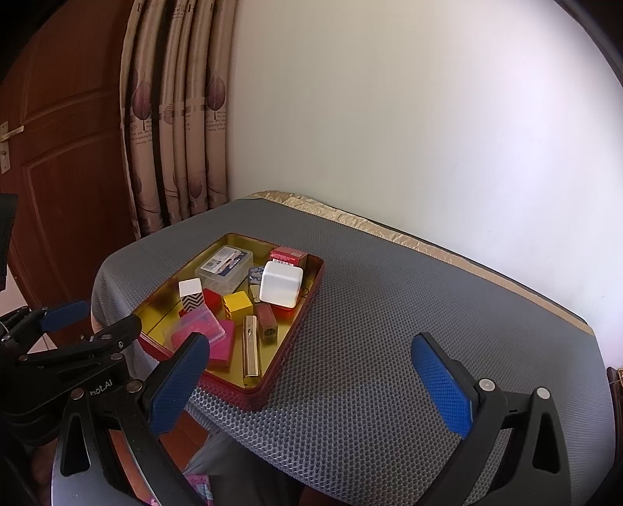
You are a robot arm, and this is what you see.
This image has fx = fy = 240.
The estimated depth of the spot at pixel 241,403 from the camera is 7.7 inches.
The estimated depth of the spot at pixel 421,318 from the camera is 13.7 inches.
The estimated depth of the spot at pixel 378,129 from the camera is 20.9 inches.
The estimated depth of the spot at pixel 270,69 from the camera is 23.0 inches.
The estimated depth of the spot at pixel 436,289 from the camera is 16.3 inches.
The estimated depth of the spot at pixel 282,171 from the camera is 29.6 inches.
